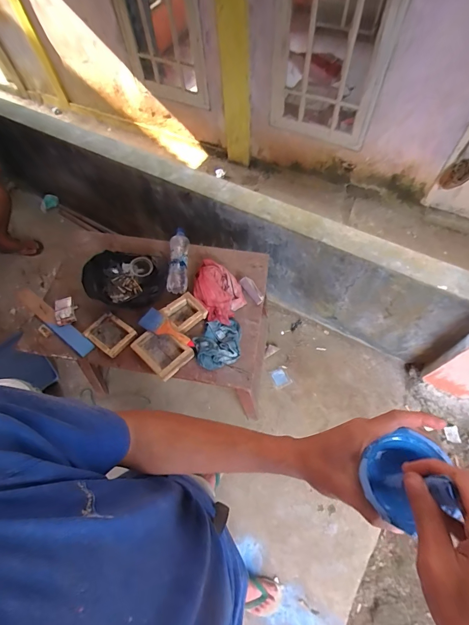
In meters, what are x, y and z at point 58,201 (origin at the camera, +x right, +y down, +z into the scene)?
(-0.983, -0.623, 1.854)

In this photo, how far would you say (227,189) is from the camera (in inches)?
50.21

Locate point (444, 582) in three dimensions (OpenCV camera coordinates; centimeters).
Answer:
(13.8, 17.8, 21.8)

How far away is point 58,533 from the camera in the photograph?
9.68 inches

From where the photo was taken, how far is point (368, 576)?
1185 millimetres

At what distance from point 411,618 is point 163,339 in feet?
4.155

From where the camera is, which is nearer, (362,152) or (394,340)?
(394,340)

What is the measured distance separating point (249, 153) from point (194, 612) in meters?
2.828

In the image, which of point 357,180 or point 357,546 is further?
point 357,180

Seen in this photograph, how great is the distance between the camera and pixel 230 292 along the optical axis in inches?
41.04

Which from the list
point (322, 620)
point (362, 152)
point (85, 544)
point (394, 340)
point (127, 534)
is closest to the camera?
point (85, 544)

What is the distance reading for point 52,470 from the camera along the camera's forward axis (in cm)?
28.1

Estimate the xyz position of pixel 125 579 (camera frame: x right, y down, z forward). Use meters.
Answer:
(-0.093, 0.228, 0.283)

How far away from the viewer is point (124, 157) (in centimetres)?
130.4

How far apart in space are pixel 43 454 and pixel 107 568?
106mm

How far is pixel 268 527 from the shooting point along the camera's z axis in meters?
1.230

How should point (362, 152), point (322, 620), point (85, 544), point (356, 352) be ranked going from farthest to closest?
point (362, 152) → point (356, 352) → point (322, 620) → point (85, 544)

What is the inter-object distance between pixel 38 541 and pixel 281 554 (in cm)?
124.1

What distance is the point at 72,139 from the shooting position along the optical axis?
4.439 feet

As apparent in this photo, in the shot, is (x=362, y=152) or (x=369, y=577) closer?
(x=369, y=577)

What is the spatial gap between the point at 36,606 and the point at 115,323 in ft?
2.846

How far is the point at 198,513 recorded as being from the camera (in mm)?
488

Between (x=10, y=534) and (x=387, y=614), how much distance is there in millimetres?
1438
